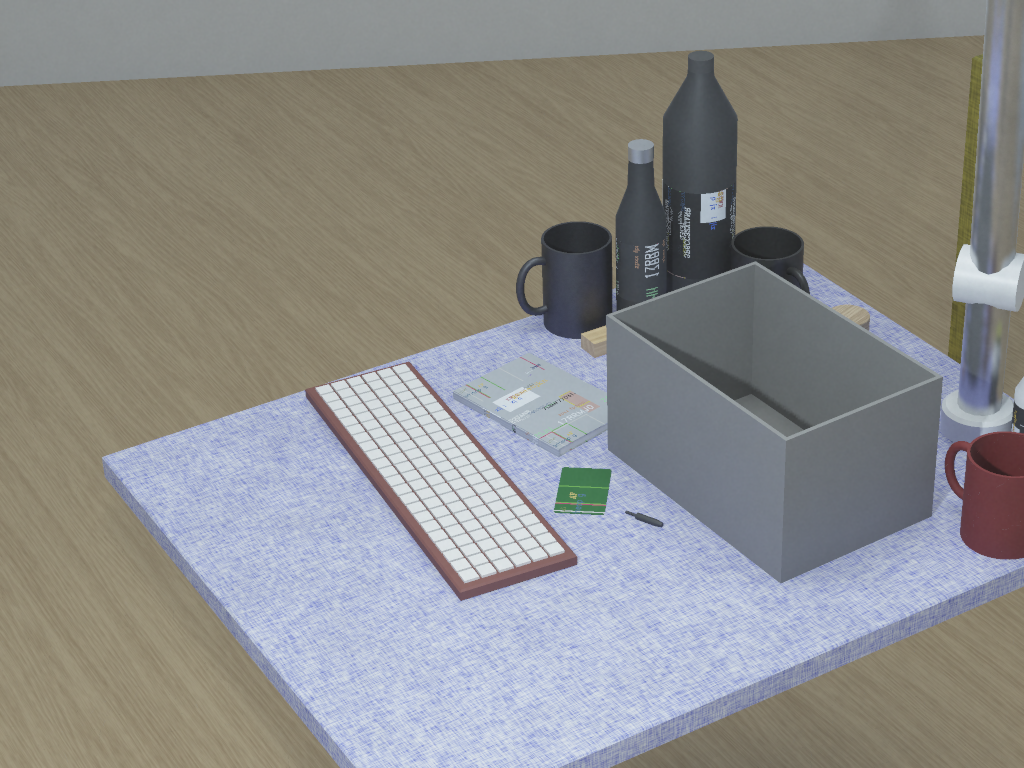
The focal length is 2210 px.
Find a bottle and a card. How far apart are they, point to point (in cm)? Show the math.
Bottle: at (640, 232), depth ~ 256.5 cm
Card: at (583, 491), depth ~ 235.0 cm
Gap across the image ~ 30.0 cm
Depth gap = 256.5 - 235.0 = 21.5 cm
Total distance = sqrt(gap across the image**2 + depth gap**2) = sqrt(30.0**2 + 21.5**2) = 36.9 cm
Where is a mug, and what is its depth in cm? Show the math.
Location: (991, 493)
Edge pixels: (984, 434), (984, 555)
Apparent span = 555 - 434 = 121 px
Physical span ~ 12.3 cm
Depth = focal length * physical span / apparent span = 2210 * 12.3 / 121 = 224.7 cm
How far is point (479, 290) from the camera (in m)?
4.529
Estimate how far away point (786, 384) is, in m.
2.435
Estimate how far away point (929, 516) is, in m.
2.289
